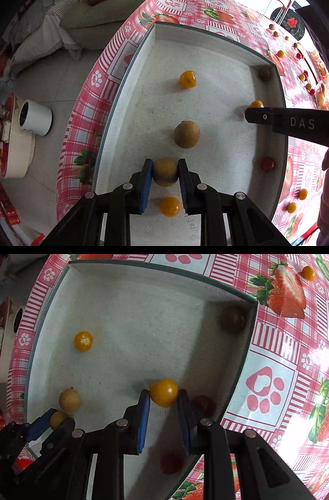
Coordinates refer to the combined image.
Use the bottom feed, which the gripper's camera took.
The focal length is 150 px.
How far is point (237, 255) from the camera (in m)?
0.130
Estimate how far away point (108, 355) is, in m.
0.144
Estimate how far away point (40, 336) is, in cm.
13.6
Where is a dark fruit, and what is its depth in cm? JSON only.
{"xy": [233, 319], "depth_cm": 11.2}
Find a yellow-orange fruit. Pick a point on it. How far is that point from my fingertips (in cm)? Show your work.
Where the fingertips would meet: pixel (163, 397), depth: about 12.9 cm
Yellow-orange fruit: pixel (164, 392), depth: about 11.0 cm
Ahead = object depth - fingertip depth = 11.0 - 12.9 = -1.9 cm
Right of the fingertips: about 0.0 cm
Down from the fingertips: about -1.0 cm
Distance = sqrt(ahead^2 + right^2 + down^2) = sqrt((-1.9)^2 + 0.0^2 + (-1.0)^2) = 2.1 cm
